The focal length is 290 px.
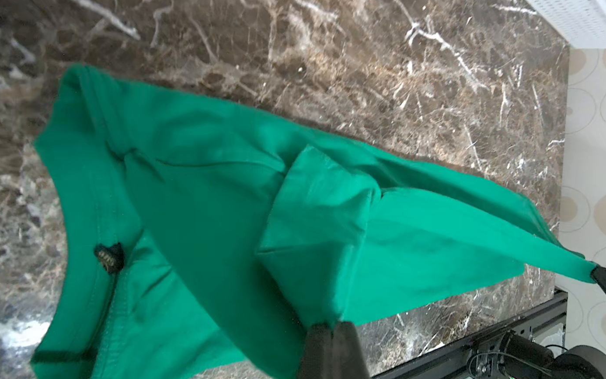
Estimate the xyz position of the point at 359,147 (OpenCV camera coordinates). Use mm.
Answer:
(57, -39, 286)

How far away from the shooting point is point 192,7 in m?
0.218

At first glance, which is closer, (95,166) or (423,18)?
(95,166)

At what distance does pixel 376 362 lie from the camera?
345 millimetres

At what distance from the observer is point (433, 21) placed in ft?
1.151

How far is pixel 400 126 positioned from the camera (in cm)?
33.5

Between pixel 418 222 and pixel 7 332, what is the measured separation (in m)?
0.333

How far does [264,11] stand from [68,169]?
0.176m

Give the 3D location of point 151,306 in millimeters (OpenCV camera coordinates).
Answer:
(-99, 72, 211)

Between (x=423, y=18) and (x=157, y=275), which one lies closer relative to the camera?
(x=157, y=275)

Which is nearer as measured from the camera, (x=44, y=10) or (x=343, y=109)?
(x=44, y=10)

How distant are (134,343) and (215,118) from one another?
0.147m

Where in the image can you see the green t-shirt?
[209, 226]

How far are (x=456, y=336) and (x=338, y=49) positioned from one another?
41.0 cm

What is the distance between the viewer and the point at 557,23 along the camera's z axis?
0.496m

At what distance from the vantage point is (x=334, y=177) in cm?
25.4

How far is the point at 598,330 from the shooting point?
1.986ft

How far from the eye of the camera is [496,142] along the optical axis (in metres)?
0.448
